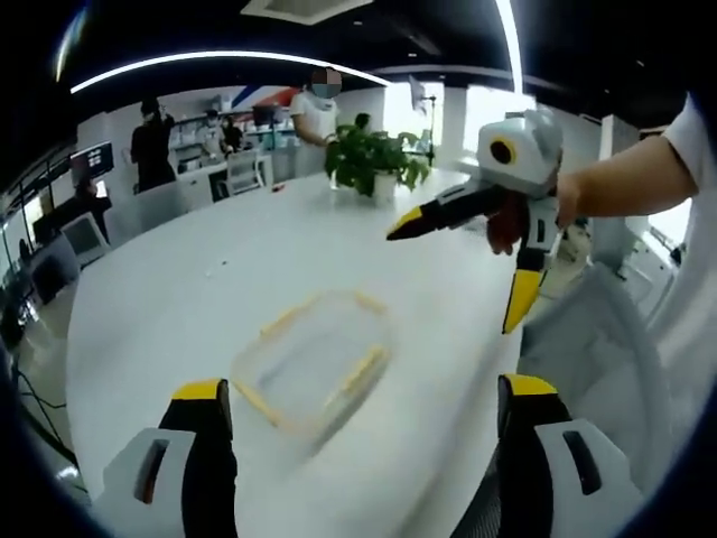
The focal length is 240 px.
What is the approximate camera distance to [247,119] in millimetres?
3808

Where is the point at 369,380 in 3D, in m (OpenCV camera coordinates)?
(0.005, 0.135, 0.267)

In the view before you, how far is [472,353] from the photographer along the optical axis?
11.80 inches

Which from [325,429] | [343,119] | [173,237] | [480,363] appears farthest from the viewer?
[343,119]

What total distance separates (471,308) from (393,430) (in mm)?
251

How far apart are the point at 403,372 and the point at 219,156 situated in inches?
165.72

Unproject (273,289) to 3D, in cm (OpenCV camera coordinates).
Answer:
(-16.5, 3.7, 40.8)

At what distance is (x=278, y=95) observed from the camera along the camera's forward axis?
13.809ft

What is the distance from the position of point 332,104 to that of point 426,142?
99.3 cm

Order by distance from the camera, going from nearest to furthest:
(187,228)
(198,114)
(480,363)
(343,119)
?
1. (480,363)
2. (187,228)
3. (198,114)
4. (343,119)

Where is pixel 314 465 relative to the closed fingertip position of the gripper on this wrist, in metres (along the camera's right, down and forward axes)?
(-0.048, 0.143, 0.047)

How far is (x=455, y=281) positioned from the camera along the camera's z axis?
17.67 inches

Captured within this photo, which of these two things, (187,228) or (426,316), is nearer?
(426,316)

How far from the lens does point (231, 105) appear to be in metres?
3.483

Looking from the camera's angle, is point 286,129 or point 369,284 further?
point 286,129

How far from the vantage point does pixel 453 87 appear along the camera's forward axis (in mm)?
3876

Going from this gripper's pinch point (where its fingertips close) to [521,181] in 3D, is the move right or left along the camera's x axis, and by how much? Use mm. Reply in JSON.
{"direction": "right", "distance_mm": 144}

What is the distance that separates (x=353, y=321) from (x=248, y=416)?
20.6 centimetres

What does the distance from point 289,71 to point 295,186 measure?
4726mm

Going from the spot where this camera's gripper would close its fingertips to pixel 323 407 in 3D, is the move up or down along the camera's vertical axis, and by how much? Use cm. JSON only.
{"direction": "down", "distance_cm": 10.4}

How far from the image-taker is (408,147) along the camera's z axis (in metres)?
0.803

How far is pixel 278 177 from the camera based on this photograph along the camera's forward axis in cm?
264.7

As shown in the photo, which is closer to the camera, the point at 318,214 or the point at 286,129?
the point at 318,214

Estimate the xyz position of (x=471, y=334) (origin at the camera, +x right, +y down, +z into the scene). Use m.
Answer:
(0.163, 0.100, 0.331)

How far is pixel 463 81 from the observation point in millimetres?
3656

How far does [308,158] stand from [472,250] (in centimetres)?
138.2

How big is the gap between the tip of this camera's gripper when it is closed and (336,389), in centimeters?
16.1
